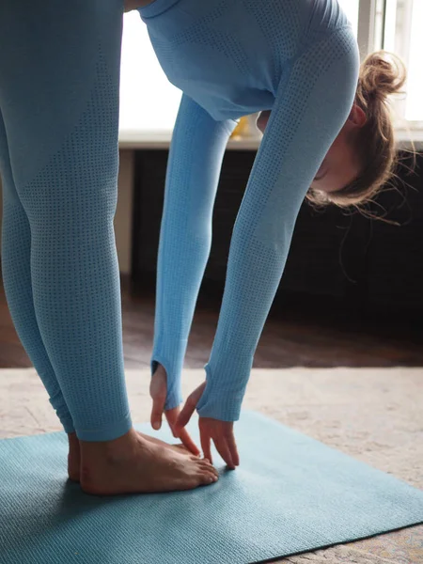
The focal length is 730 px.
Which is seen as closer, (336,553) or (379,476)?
(336,553)

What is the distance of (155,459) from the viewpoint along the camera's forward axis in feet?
3.68

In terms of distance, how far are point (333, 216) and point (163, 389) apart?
6.41 feet

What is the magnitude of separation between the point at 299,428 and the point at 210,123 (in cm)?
69

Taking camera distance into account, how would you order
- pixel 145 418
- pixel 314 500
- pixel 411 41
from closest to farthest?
pixel 314 500
pixel 145 418
pixel 411 41

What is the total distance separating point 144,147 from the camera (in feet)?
13.0

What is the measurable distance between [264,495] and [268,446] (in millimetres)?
270

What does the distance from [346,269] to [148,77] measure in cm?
187

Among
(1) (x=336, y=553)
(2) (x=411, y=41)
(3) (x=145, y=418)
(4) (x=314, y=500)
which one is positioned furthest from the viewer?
(2) (x=411, y=41)

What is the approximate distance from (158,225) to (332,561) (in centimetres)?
316

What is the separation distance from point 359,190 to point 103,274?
612mm

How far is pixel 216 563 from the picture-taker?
91cm

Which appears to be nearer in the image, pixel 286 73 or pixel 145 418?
pixel 286 73

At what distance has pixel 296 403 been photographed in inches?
69.9

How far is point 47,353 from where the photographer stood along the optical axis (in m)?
1.09

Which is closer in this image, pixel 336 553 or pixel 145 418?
pixel 336 553

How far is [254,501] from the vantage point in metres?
1.12

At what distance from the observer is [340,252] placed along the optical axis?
308 centimetres

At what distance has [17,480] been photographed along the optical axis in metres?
1.17

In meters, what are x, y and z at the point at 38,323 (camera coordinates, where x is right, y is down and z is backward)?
(-0.24, 0.06, -1.01)

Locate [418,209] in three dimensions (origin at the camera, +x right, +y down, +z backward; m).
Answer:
(0.80, -0.28, -2.84)

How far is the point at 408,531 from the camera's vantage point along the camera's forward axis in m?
1.06

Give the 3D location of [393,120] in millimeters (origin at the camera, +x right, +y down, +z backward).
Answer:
(350, -310, -1409)
